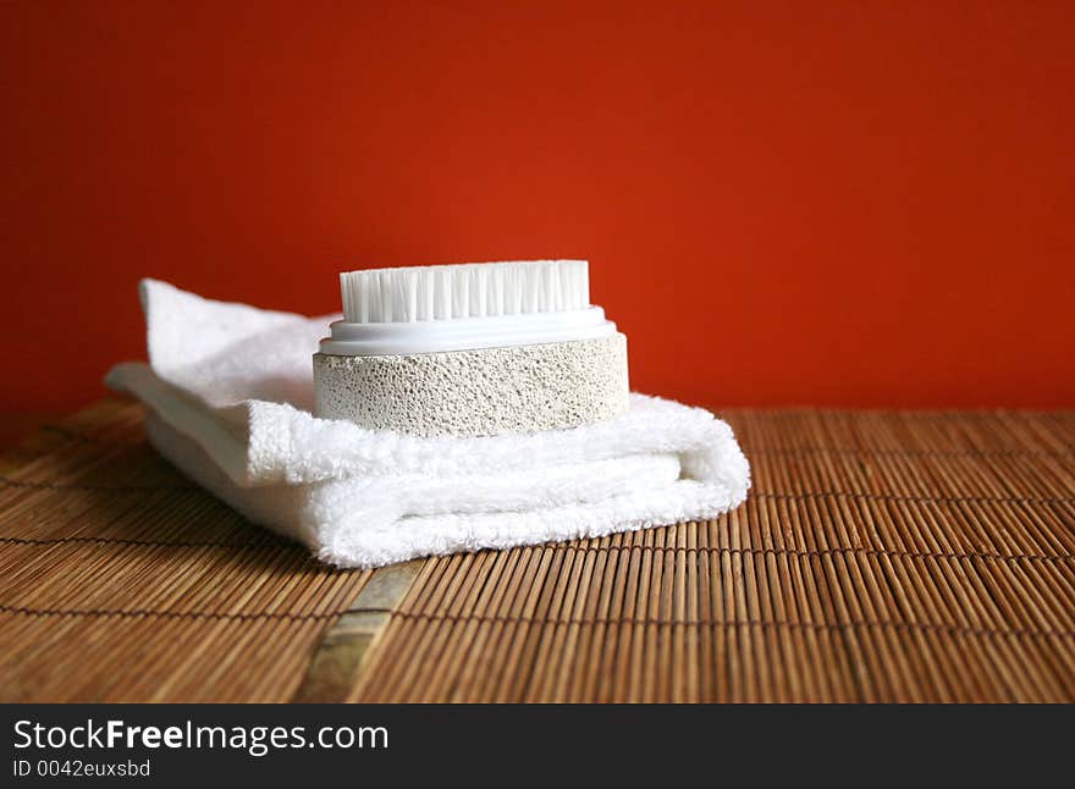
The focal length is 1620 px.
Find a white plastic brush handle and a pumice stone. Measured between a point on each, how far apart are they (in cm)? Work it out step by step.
White plastic brush handle: pixel (466, 334), depth ~ 49.8 cm
Pumice stone: pixel (472, 351), depth ~ 49.7 cm
Offset in the image plane ~ 0.6 cm
Depth offset = 49.8 - 49.7 = 0.1 cm
Straight-line distance = sqrt(offset in the image plane**2 + depth offset**2) = sqrt(0.6**2 + 0.1**2) = 0.6 cm
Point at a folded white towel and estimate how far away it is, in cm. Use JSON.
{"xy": [389, 475], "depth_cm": 47.8}
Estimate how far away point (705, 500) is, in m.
0.521
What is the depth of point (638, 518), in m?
0.508
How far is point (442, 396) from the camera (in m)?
0.496
